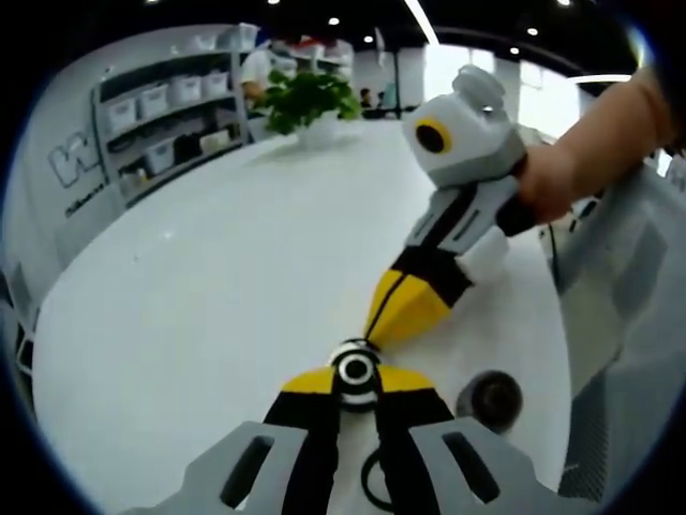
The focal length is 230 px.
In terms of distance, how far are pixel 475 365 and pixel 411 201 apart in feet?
0.843

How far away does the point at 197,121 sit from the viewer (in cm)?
166.1

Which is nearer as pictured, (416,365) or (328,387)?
(328,387)

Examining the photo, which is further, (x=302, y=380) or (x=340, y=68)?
(x=340, y=68)

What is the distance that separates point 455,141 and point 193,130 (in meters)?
2.688

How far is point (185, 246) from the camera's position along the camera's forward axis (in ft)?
0.918

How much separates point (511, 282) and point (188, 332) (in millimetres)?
315

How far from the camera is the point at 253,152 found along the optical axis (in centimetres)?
79.3

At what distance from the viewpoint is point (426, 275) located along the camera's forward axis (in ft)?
0.400

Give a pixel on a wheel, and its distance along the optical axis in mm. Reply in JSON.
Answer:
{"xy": [354, 368], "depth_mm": 125}

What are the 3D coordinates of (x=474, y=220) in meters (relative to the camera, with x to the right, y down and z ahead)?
(0.071, -0.025, 0.116)

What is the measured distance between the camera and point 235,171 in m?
0.584

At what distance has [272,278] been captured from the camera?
0.704 ft

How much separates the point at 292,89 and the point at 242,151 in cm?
49.1

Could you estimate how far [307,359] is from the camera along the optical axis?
148 mm

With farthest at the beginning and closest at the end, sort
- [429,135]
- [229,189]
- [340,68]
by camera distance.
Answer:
[340,68] → [229,189] → [429,135]

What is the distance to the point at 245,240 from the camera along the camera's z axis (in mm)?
273

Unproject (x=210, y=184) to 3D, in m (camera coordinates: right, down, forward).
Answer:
(-0.392, -0.224, 0.522)
